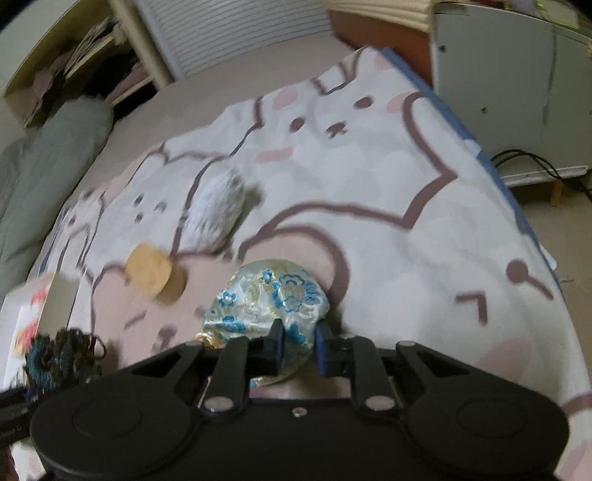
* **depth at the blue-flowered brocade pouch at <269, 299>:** 13 centimetres
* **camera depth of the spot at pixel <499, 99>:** 22 centimetres
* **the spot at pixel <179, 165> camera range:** 37 centimetres
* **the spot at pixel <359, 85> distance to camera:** 29 centimetres
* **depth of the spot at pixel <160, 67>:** 74 centimetres
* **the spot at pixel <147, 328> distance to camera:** 22 centimetres
